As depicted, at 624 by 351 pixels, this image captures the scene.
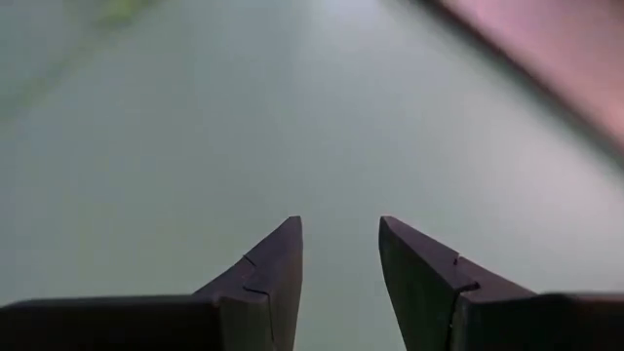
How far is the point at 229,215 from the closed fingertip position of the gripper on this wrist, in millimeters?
201

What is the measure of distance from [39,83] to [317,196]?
30.9 centimetres

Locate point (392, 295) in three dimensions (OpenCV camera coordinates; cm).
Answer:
(2.2, 3.6, 9.4)

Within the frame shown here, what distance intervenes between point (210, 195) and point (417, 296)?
9.87 inches

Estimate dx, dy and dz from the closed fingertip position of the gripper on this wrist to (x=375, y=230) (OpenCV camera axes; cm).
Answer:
(4.3, 3.3, 19.0)

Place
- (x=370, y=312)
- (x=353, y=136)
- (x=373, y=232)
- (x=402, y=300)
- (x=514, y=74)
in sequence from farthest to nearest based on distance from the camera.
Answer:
(x=514, y=74) → (x=353, y=136) → (x=373, y=232) → (x=370, y=312) → (x=402, y=300)

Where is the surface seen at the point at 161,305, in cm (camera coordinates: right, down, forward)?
(-1.7, 1.4, 3.5)

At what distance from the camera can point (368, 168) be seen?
0.328m

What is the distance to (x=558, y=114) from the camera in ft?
1.296

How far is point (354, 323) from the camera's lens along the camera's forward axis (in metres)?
0.260

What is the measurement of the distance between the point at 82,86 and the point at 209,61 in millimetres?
132

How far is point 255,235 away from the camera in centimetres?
28.3

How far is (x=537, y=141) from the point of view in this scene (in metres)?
0.372

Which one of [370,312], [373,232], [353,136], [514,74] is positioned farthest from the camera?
[514,74]

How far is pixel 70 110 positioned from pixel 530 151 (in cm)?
49.9

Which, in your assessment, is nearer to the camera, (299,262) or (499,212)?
(299,262)

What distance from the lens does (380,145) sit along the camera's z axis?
0.343m

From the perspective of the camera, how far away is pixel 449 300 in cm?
6.3

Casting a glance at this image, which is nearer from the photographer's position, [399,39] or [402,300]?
[402,300]

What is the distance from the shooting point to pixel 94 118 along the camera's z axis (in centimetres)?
31.4

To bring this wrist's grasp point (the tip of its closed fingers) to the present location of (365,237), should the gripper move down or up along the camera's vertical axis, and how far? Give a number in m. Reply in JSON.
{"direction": "down", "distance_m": 0.039}

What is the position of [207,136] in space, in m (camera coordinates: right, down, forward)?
(-0.113, -0.040, 0.321)

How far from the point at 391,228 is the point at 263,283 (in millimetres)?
47

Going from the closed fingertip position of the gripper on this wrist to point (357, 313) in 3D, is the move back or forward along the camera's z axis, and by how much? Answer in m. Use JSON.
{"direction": "forward", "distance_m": 0.154}

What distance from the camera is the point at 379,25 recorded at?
1.410 feet

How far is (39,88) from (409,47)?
42.5 centimetres
